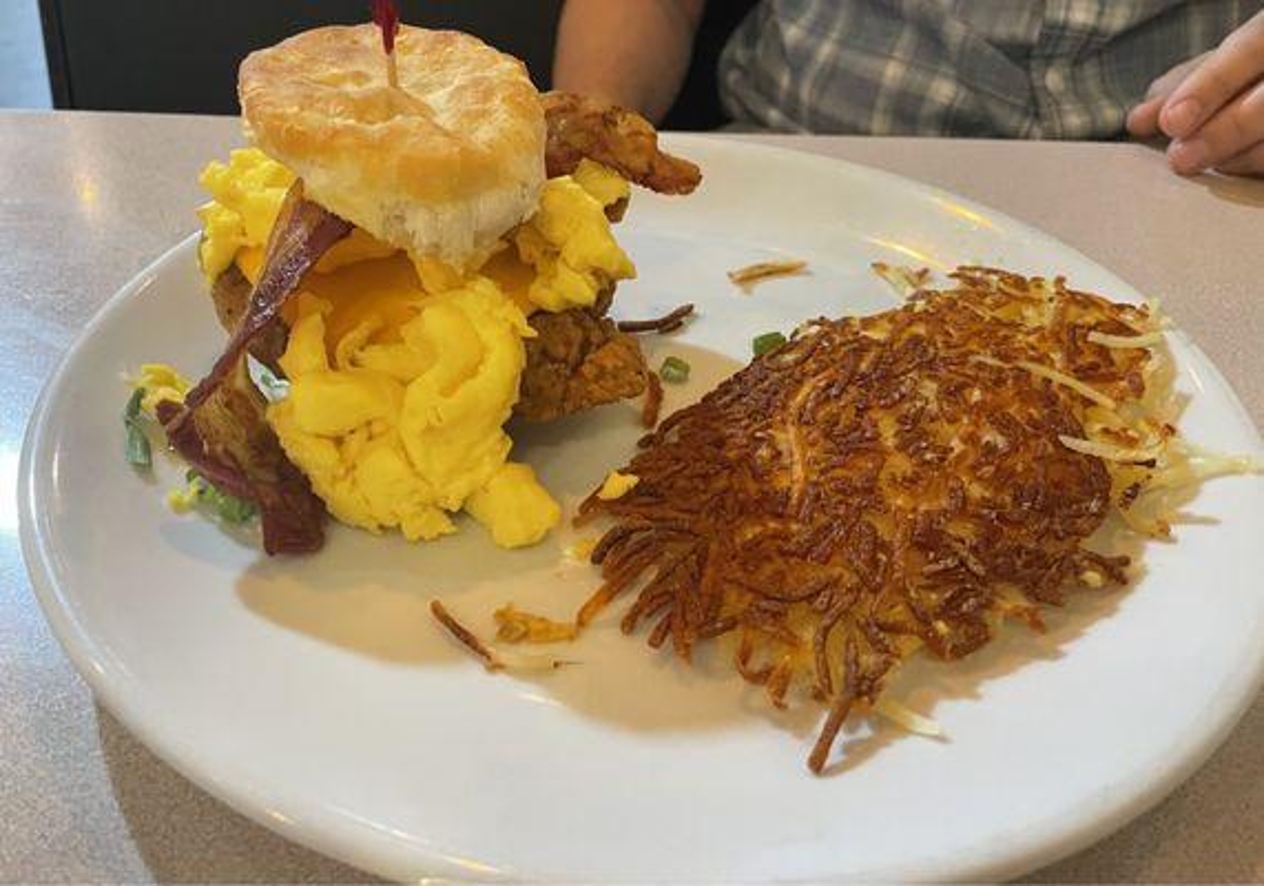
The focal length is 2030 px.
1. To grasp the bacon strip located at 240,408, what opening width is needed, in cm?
2.3 cm
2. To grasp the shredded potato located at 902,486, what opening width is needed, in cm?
10.2 cm
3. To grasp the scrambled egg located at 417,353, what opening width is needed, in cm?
10.6 cm
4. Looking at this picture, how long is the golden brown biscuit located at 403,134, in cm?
7.7 cm
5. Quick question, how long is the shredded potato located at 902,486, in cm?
15.9 cm
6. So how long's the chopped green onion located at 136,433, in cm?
2.0 cm
